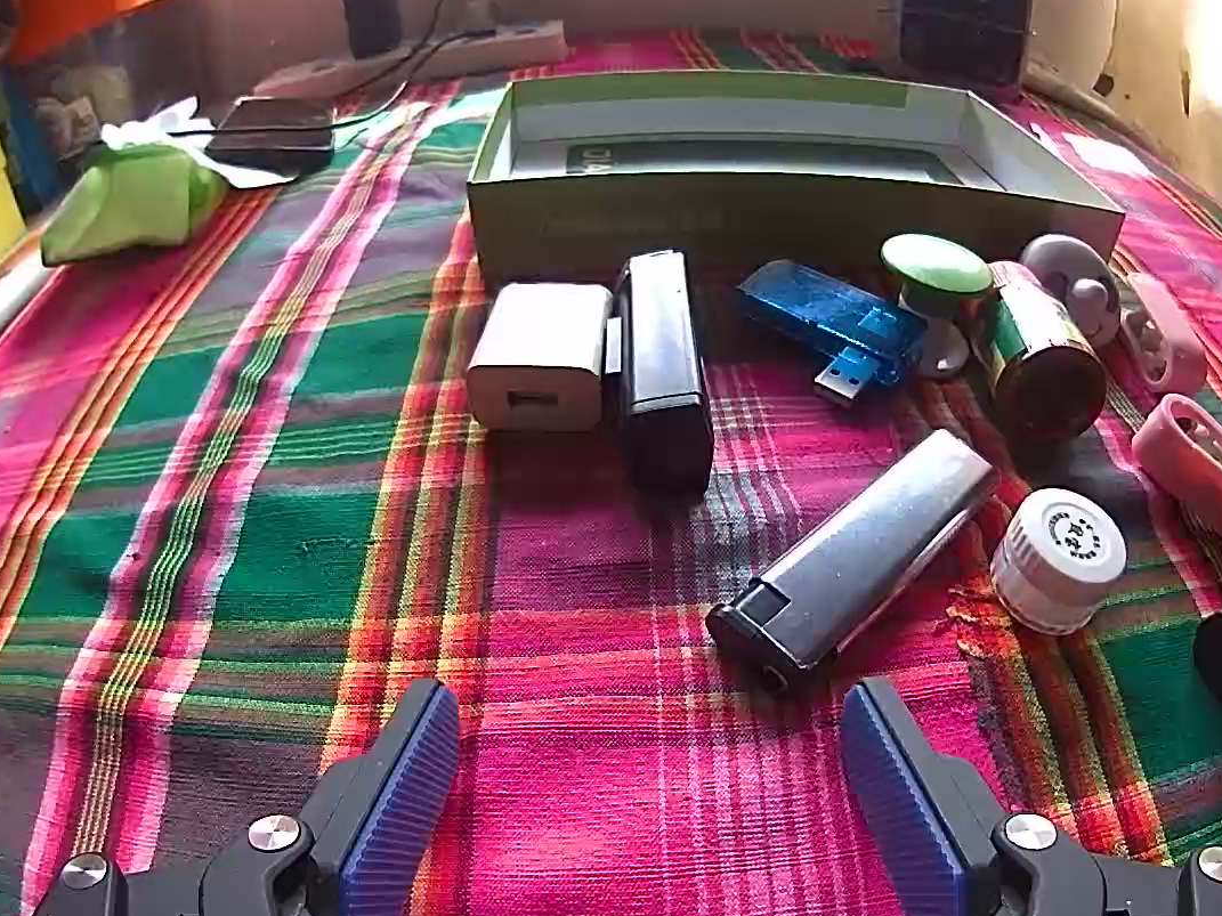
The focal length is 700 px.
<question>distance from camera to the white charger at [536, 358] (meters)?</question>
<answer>I'd say 0.161 meters.</answer>
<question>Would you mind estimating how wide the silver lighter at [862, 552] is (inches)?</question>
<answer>Around 0.8 inches, I'd say.</answer>
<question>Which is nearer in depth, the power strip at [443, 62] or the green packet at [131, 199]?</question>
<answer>the green packet</answer>
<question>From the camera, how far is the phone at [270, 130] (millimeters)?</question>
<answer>311 millimeters, roughly.</answer>
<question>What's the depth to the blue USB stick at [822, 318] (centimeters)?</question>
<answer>Looks like 18.4 centimeters.</answer>
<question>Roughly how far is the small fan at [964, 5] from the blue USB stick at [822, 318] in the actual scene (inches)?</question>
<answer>I'd say 15.7 inches.</answer>
